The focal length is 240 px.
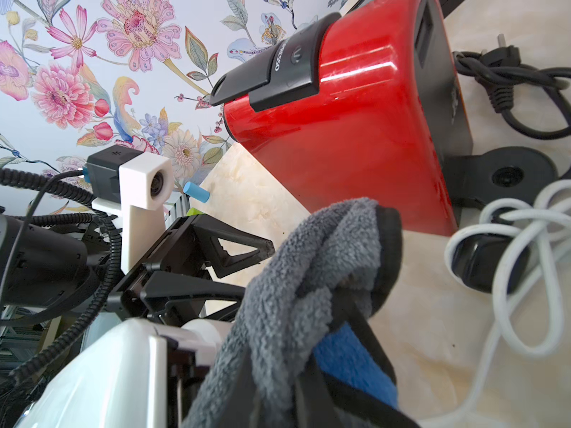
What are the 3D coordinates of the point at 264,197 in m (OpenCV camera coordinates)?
(-0.041, -0.031, 0.462)

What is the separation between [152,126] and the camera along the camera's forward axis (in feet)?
1.94

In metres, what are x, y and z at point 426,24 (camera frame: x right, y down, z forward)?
(0.082, -0.103, 0.140)

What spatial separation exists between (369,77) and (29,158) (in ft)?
2.47

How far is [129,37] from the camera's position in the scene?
1.558 ft

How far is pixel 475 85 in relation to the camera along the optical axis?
0.943 ft

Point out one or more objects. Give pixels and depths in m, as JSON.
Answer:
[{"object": "grey cloth", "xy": [296, 281], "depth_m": 0.078}, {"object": "red coffee machine", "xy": [347, 122], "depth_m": 0.168}]

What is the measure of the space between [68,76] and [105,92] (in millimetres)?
65

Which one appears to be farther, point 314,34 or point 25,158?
point 25,158

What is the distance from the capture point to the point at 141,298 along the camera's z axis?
0.16 metres

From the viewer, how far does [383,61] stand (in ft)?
0.43

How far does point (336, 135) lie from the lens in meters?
0.19

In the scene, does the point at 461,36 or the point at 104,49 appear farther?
the point at 104,49

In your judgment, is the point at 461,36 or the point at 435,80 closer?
the point at 435,80

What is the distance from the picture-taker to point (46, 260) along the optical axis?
0.18 m

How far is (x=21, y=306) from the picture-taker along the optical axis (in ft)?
0.53

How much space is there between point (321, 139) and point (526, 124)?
211 millimetres

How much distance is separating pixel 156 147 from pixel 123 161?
0.54 meters
